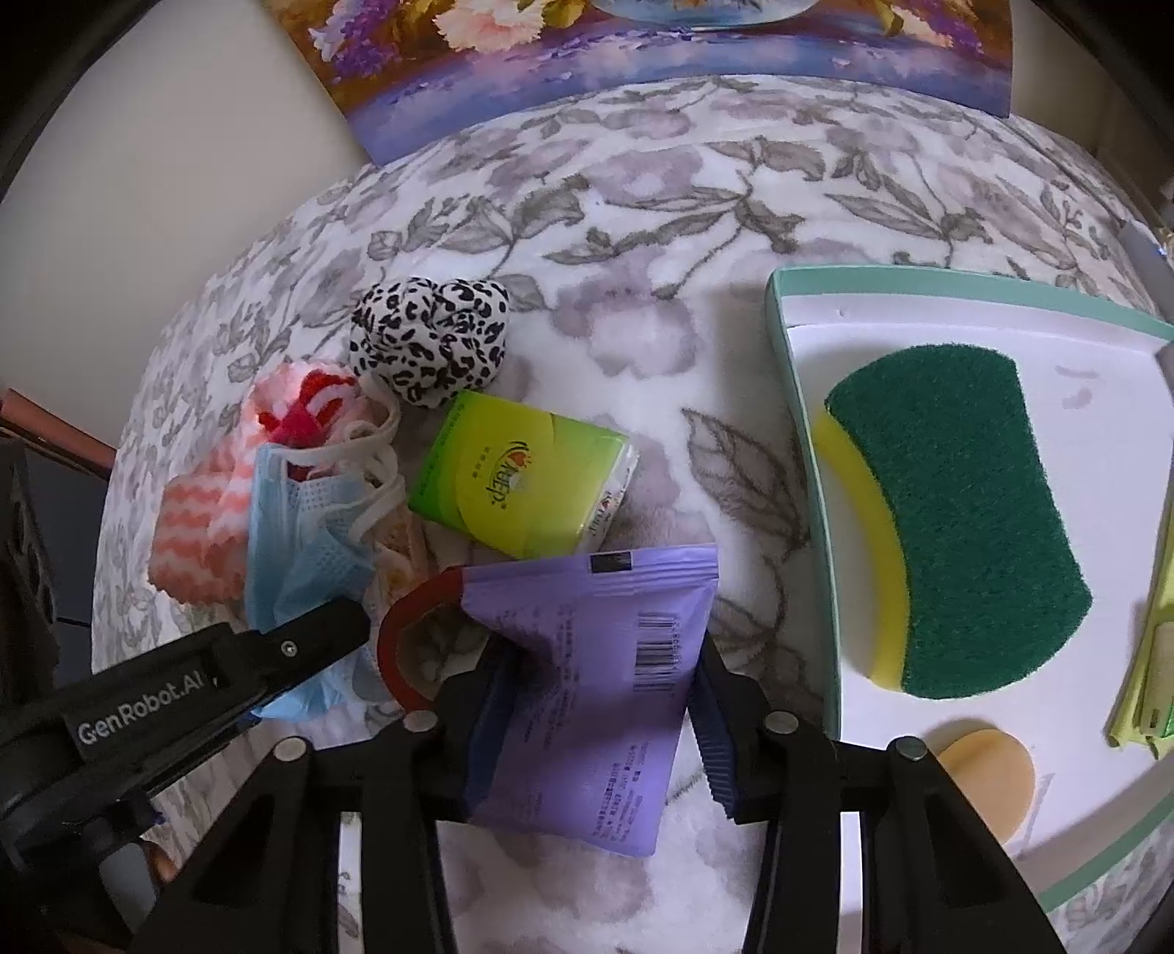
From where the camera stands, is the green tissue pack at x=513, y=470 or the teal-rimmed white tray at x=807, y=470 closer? The teal-rimmed white tray
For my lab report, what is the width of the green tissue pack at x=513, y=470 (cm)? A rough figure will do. About 4 centimetres
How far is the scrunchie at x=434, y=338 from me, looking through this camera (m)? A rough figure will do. About 0.14 metres
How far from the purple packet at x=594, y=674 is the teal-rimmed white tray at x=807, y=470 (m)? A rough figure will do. About 0.07 metres
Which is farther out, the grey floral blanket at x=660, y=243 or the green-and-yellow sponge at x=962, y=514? The grey floral blanket
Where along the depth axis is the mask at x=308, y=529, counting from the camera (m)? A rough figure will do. About 0.13 metres
